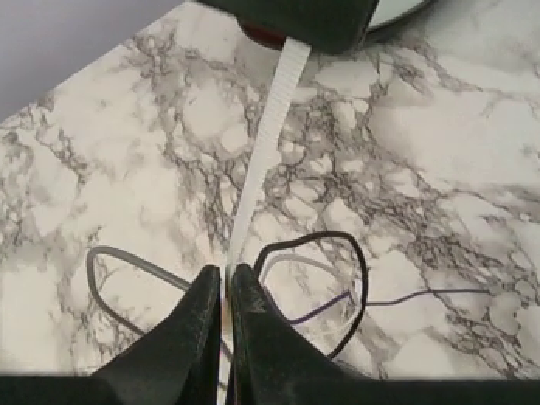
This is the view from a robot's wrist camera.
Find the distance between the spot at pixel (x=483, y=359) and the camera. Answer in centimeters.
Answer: 31.7 cm
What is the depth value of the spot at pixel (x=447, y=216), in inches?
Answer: 15.0 in
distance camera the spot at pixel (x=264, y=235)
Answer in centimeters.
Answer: 42.0 cm
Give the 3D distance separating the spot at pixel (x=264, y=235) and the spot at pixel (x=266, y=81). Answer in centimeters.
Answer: 16.6 cm
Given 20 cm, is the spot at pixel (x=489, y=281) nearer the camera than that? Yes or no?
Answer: no
